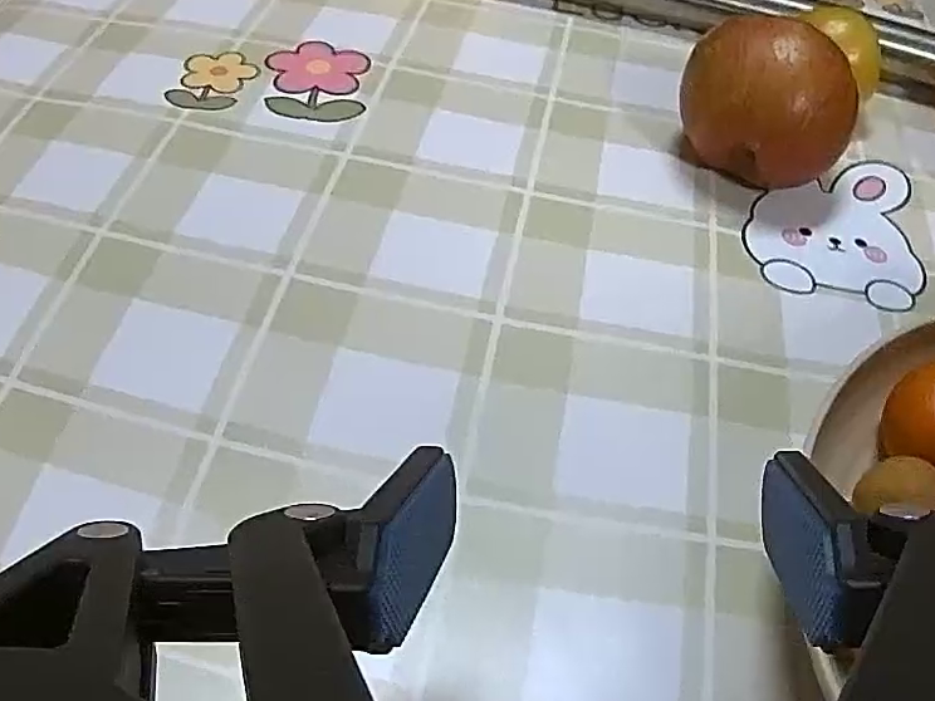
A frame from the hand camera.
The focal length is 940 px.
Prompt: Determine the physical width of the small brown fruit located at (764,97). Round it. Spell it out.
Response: Six centimetres

